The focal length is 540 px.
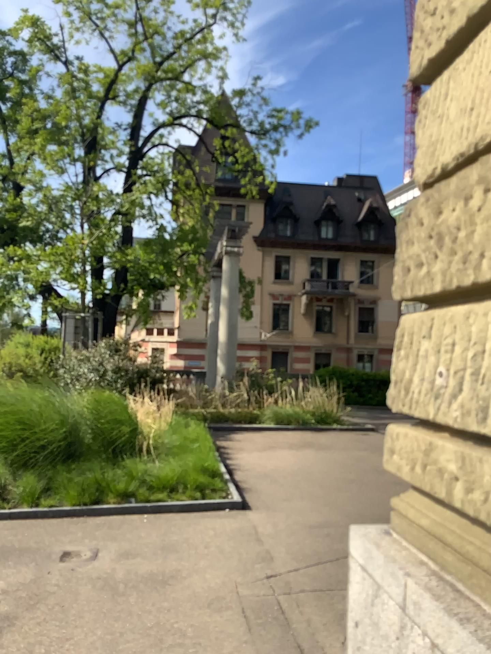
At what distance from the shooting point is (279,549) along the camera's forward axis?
4109 millimetres

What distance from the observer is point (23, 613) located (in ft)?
10.4

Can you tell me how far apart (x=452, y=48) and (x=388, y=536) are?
2022 millimetres

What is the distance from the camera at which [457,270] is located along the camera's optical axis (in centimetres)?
201

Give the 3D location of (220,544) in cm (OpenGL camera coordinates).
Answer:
(-19, -177, -428)

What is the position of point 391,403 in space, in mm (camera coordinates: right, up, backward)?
(647, -369, -2389)

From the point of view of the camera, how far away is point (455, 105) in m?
2.10

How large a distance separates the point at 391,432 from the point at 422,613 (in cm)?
70

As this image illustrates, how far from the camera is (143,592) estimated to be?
3449 mm

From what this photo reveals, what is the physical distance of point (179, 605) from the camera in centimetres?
329

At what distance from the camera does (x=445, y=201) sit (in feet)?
6.70

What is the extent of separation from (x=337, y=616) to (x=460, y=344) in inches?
77.6

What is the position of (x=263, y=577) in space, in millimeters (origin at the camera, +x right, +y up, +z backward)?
(127, -1733, -3646)

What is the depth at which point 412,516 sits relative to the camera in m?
2.21

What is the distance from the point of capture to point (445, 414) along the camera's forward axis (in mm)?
1999
